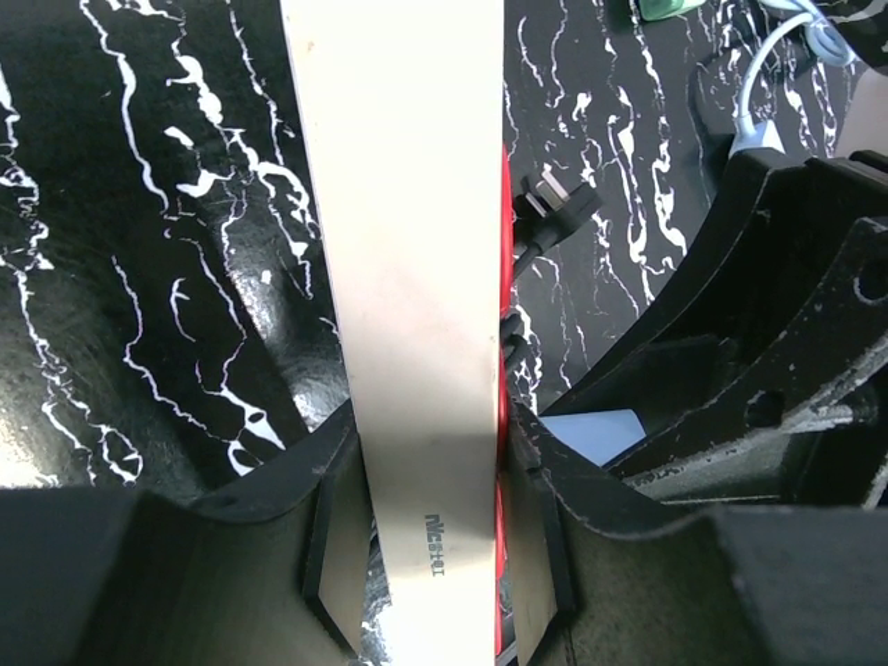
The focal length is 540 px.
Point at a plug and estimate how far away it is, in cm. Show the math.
Pixel: (759, 135)
Endpoints: (735, 138), (779, 136)
Size in the image = √((779 - 735)² + (138 - 136)²) = 44 px
Real size ≈ 3.7 cm
Distance = focal length · real size / size in the image = 540 · 3.7 / 44 = 45.4 cm
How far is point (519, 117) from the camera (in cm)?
32.5
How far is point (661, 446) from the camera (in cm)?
13.4
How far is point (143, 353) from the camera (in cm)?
22.6
